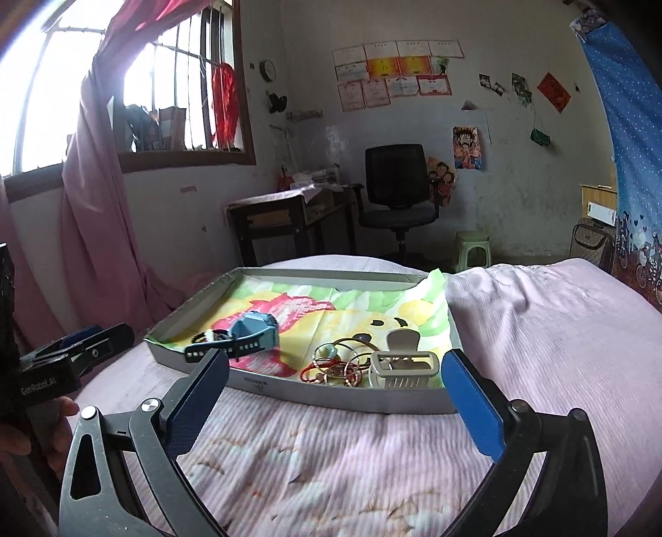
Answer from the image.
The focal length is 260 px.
Under 110 mm from the camera, point x=237, y=452? Answer: no
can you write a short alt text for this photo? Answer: a gripper reaches toward a shallow tray of small items on a bed in a bedroom.
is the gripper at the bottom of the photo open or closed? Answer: wide open
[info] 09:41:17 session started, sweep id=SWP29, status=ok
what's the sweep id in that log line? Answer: SWP29
Give the depth of the shallow grey box at pixel x=315, y=395 relative to the camera. Answer: roughly 198 mm
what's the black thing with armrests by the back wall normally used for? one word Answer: sitting
Along the viewing direction, how far away is point x=264, y=403? Answer: roughly 208 mm
